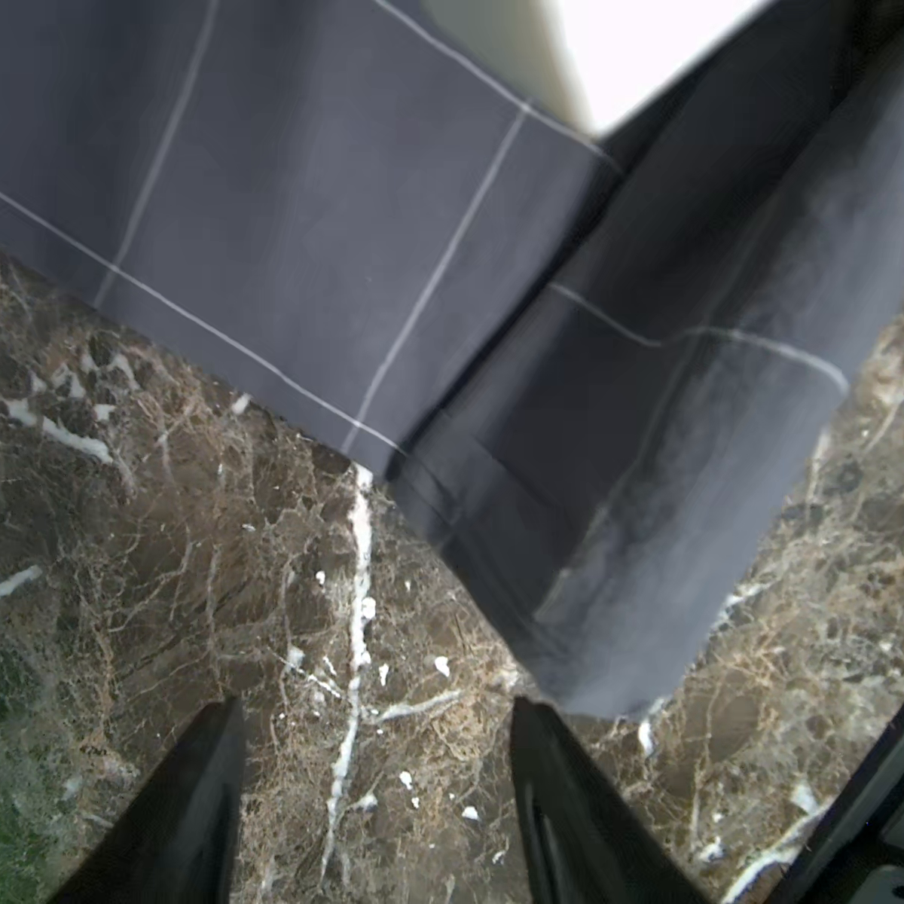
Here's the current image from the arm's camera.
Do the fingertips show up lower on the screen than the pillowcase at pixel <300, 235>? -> yes
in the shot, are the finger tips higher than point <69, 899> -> yes
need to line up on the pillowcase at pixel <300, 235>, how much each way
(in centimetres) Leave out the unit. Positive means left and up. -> [2.5, 7.2]
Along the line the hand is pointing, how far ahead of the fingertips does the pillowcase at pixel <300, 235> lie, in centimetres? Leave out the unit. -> 9.2
